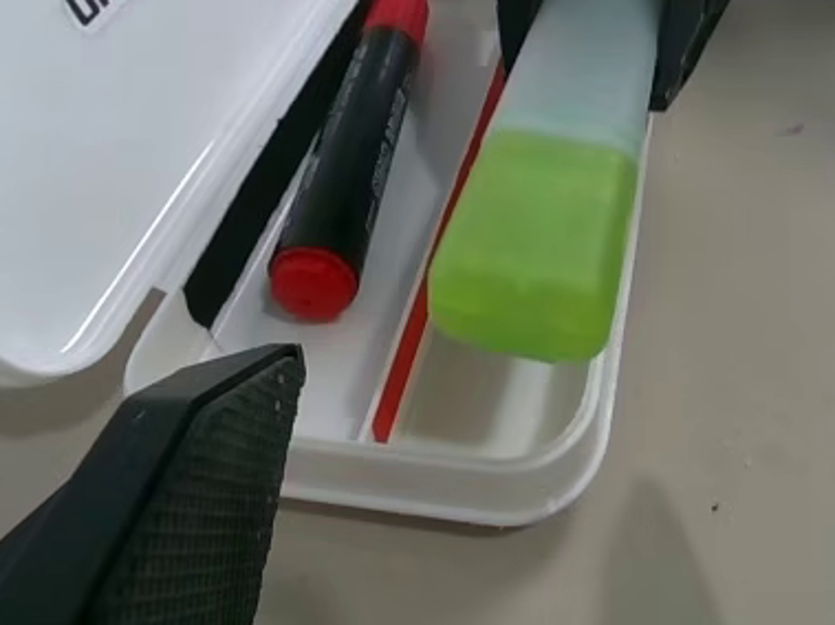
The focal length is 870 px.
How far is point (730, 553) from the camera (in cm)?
14.7
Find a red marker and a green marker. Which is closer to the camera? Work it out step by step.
Red marker: pixel (344, 146), depth ≈ 20.1 cm
Green marker: pixel (551, 170), depth ≈ 14.0 cm
Comparison: 14.0 < 20.1
Closer to the camera: green marker
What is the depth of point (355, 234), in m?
0.19
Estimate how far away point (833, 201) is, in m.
0.21
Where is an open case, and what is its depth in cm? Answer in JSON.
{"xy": [494, 454], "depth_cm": 16.4}
